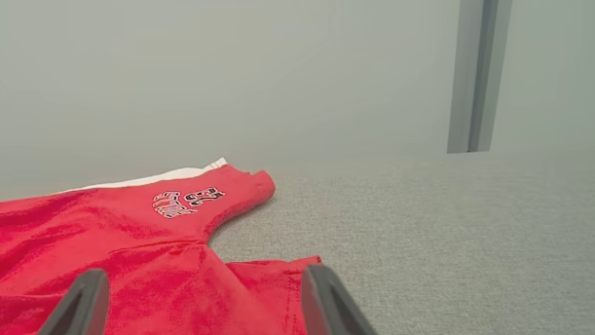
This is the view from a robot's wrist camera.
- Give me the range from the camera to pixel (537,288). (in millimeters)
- About 291 mm.
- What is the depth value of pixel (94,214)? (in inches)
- About 15.1 in.
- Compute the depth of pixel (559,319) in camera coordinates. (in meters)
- About 0.267 m.
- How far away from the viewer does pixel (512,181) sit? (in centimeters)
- About 43.3 cm.
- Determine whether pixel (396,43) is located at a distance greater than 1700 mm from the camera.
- Nope.
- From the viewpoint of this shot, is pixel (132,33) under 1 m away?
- Yep.
